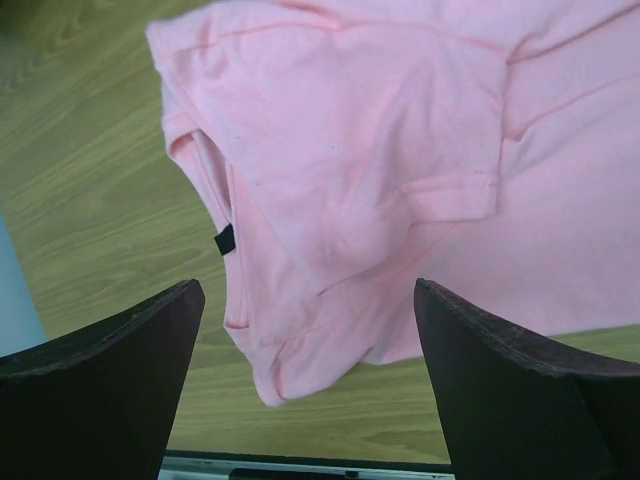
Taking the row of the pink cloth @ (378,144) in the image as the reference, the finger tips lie below it.
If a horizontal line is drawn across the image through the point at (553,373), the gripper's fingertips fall above it.
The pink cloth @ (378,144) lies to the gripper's right.
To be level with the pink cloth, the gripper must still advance 110 millimetres.
